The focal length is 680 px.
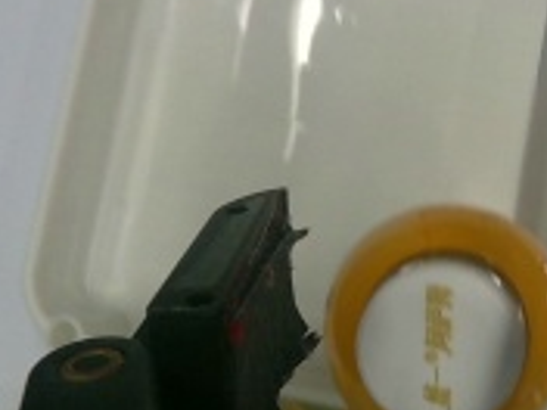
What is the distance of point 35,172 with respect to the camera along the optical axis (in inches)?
13.27

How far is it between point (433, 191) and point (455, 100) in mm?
40

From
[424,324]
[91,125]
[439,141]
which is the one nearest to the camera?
[424,324]

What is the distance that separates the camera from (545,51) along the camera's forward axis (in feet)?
0.892

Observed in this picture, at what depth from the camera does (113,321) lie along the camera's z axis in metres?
0.301

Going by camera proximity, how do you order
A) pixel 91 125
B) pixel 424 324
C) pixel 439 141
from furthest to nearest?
pixel 91 125 → pixel 439 141 → pixel 424 324

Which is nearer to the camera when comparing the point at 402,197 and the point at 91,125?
the point at 402,197

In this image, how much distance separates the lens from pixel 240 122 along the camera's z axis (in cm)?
30.7

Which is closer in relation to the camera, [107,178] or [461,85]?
[461,85]

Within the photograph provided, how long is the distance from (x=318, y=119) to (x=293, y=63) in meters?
0.029

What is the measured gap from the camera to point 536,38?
10.77 inches

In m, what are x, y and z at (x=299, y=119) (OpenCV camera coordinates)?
(0.013, -0.037, 0.299)

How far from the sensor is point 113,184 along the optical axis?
1.038ft

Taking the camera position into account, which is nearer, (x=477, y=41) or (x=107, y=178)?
(x=477, y=41)

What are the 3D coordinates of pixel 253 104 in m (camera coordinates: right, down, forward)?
(-0.008, -0.045, 0.306)

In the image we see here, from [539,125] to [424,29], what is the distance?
0.218 feet

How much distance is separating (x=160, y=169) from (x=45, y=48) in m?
0.087

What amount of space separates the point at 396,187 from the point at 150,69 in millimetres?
126

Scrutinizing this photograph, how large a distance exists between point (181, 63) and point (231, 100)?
0.100ft

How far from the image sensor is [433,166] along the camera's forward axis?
0.279 metres

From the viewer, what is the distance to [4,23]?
0.352 meters

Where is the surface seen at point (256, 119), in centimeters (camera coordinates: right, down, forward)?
(-0.6, -3.8, 30.5)

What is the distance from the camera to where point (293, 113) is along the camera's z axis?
0.301 metres
